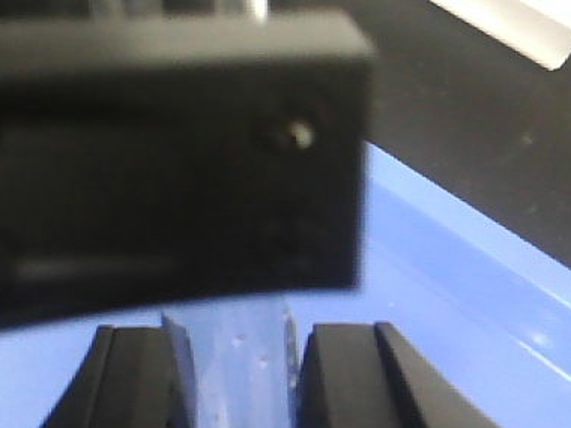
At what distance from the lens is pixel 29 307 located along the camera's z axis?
0.068 m

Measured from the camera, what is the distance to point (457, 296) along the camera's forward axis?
1.008 ft

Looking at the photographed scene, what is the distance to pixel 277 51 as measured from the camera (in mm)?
69

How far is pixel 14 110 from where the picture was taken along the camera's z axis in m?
0.063

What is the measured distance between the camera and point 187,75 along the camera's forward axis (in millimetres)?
64

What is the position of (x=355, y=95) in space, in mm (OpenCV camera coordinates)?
(7, -11, 71)

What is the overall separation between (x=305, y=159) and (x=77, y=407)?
0.043 m

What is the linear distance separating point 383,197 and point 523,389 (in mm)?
93

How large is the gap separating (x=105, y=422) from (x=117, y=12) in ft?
0.169

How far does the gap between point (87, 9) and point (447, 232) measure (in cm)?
22.7

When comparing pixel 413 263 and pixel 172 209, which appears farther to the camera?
pixel 413 263

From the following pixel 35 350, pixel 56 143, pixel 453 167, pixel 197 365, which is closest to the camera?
pixel 56 143

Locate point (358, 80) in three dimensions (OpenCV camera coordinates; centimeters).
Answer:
(0.7, -1.3, 7.0)

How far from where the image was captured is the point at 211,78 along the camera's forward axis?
66 mm

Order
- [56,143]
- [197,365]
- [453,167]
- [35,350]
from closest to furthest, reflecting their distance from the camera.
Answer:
[56,143]
[197,365]
[35,350]
[453,167]

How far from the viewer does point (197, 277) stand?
0.238ft

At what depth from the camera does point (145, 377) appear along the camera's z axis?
97 mm

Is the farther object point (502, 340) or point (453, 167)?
point (453, 167)

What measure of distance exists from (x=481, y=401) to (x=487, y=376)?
1.0 cm

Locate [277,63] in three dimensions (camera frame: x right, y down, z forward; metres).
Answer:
(-0.001, -0.014, 0.069)

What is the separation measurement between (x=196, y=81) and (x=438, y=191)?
0.256 m

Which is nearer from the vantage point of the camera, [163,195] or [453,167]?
[163,195]

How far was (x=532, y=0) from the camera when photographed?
1.070 feet
